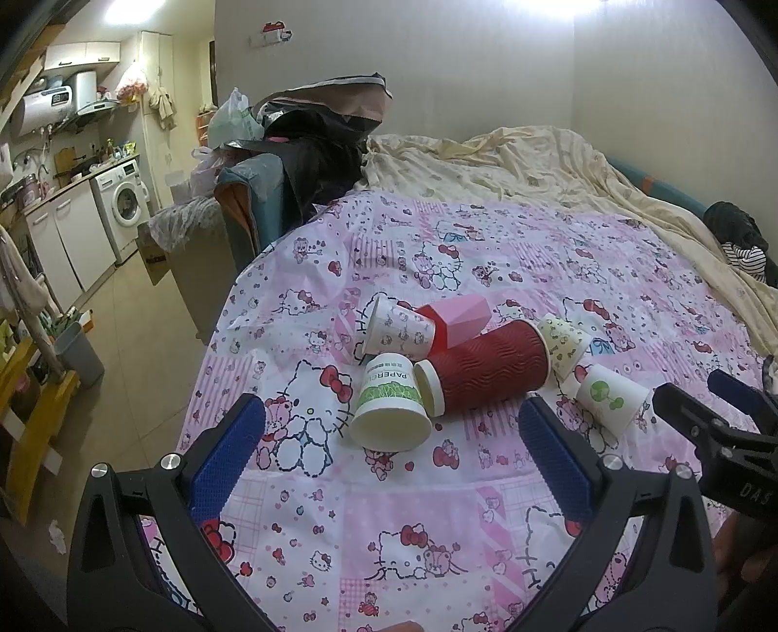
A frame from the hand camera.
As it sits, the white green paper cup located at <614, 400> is 6.1 centimeters tall.
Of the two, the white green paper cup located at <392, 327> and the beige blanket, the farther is the beige blanket.
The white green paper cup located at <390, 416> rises 6.1 centimeters from the bed.
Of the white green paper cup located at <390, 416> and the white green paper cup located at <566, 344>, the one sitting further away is the white green paper cup located at <566, 344>.
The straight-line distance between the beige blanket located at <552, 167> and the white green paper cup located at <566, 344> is 127.4 centimeters.
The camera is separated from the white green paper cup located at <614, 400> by 24.8 centimeters.
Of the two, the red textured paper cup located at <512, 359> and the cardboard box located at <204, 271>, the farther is the cardboard box.
